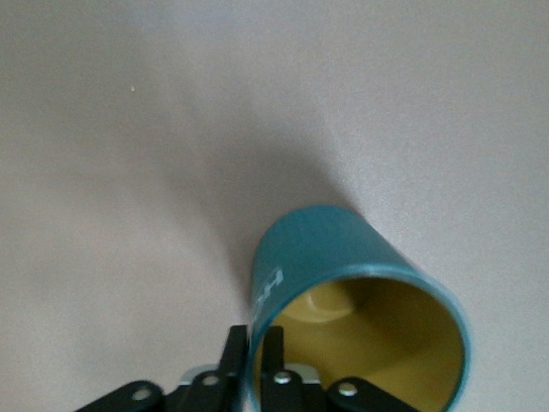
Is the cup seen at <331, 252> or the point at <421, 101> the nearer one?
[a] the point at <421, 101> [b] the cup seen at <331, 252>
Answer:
b
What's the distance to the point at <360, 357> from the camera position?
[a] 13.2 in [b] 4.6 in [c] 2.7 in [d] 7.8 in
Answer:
d
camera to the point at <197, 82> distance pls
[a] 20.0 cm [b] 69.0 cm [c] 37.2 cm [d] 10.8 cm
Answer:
a
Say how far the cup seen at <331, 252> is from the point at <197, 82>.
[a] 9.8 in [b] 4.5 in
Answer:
b
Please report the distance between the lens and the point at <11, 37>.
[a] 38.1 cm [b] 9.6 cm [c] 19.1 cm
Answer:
c
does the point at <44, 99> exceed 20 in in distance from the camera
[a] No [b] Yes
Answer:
a
